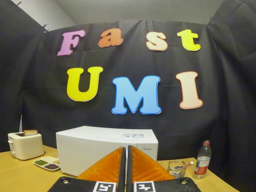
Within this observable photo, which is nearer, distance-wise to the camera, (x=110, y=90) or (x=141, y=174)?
(x=141, y=174)

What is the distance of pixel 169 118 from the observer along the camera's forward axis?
0.797 metres

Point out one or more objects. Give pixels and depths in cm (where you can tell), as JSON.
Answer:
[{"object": "tabletop", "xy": [1, 175]}, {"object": "toaster", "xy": [25, 144], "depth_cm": 49.6}]

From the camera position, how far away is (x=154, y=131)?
78.6 cm

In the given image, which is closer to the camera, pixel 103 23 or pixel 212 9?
pixel 103 23

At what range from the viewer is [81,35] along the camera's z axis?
1.092 m

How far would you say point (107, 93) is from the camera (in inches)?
36.41

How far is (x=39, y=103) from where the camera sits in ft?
3.032

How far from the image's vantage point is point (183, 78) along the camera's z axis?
86.4 centimetres

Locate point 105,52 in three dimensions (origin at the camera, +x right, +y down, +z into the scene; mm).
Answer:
(-188, -411, 1024)

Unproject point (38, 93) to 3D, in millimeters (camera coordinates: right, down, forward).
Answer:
(-766, -25, 943)

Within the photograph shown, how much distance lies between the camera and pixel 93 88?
0.942m

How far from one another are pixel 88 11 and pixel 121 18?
0.677 meters

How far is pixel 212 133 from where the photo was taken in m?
0.674

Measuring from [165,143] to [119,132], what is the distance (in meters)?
0.340

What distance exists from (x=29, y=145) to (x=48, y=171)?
214 mm

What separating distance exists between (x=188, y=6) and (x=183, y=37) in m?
1.407

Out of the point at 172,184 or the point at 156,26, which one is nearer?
the point at 172,184
